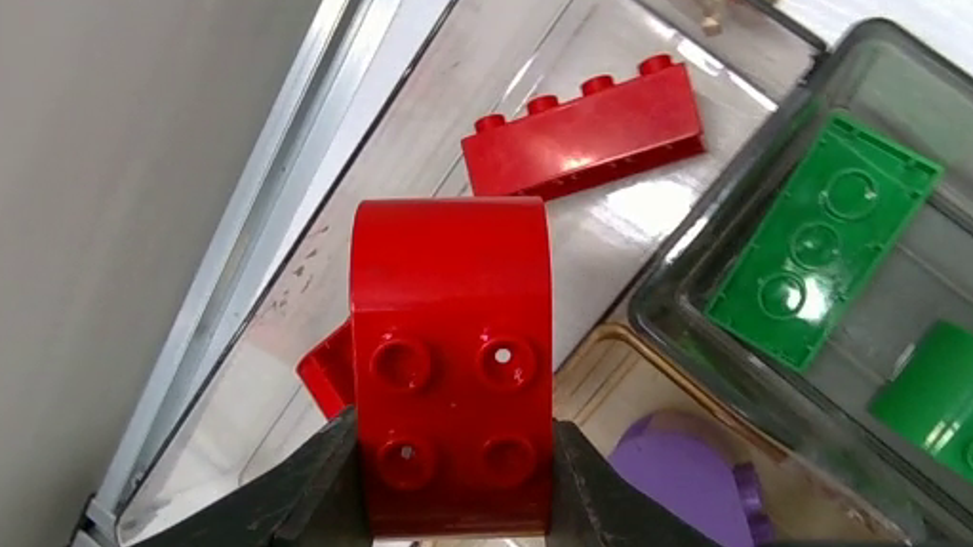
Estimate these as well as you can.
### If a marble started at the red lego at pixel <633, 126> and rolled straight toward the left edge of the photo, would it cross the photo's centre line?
Yes

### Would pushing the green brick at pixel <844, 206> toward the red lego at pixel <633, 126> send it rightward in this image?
No

